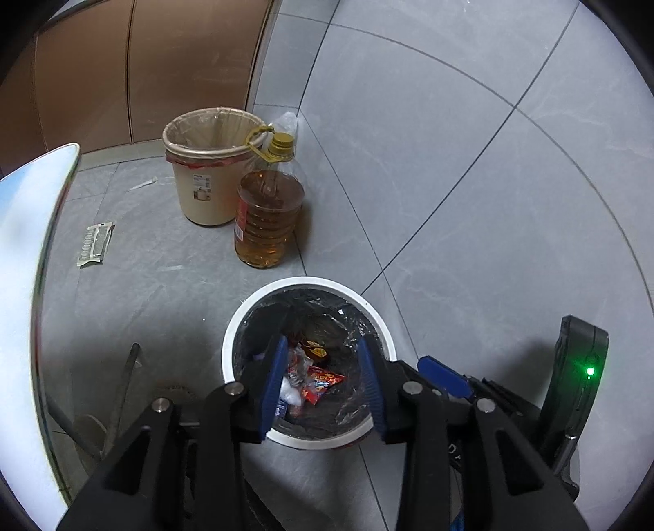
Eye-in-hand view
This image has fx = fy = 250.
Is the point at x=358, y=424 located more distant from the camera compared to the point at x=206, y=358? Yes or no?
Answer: no
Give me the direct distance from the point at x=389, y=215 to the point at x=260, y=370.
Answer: 311 mm
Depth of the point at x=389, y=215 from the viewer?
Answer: 349 mm
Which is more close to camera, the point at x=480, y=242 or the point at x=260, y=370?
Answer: the point at x=260, y=370
